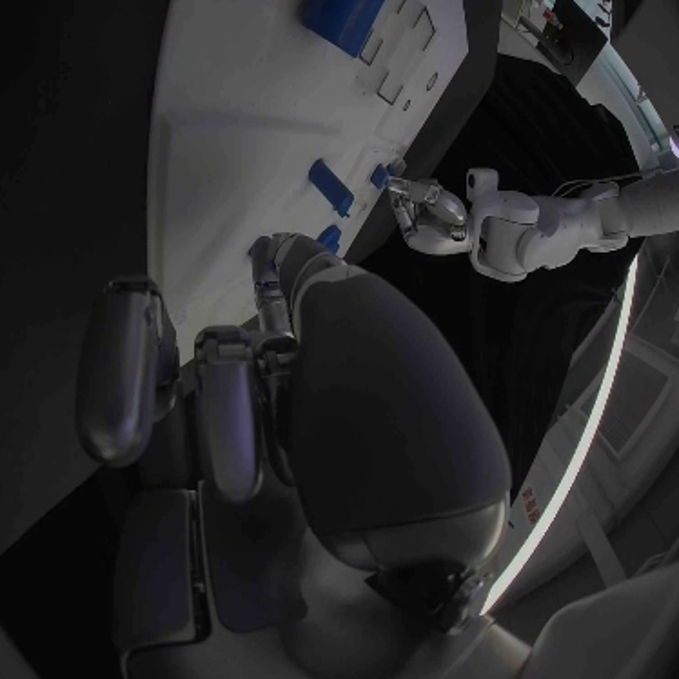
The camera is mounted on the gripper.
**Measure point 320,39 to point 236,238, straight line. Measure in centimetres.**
11.9 cm

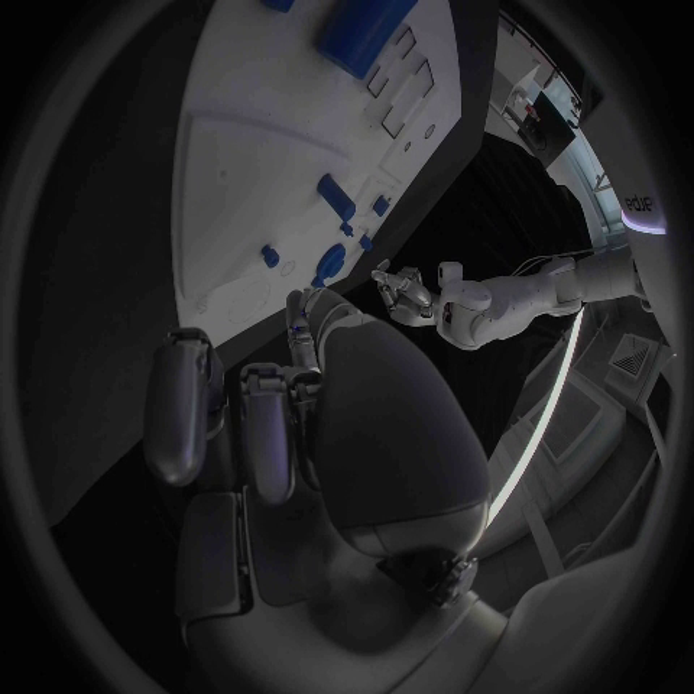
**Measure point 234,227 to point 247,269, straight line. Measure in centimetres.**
4.6 cm

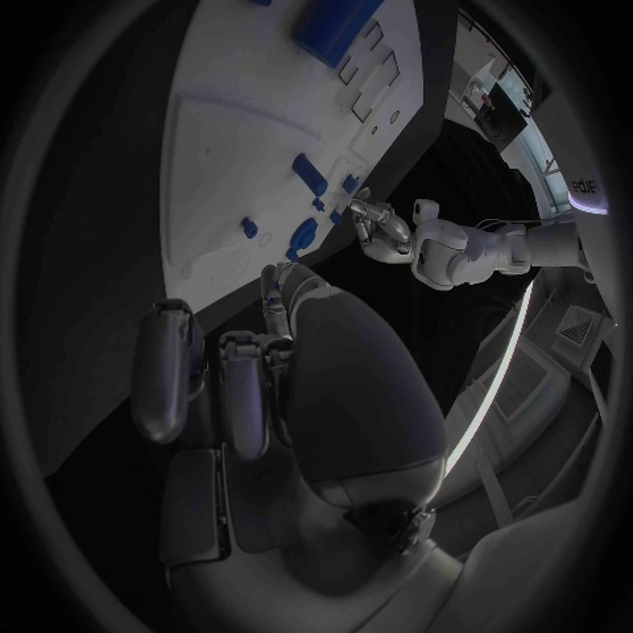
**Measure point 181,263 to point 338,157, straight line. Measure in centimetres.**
22.4 cm

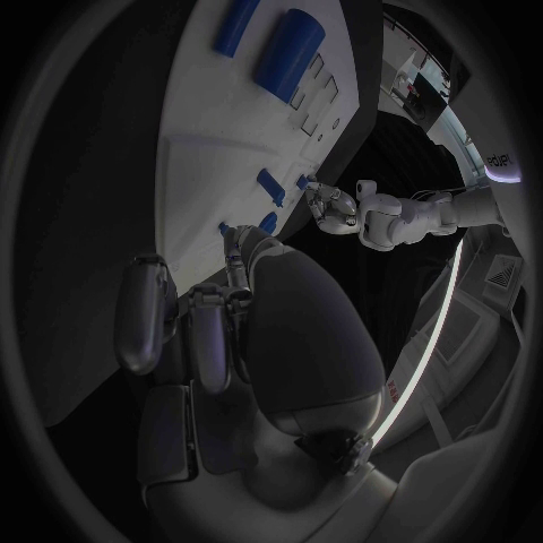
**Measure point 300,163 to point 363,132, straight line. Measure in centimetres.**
43.5 cm

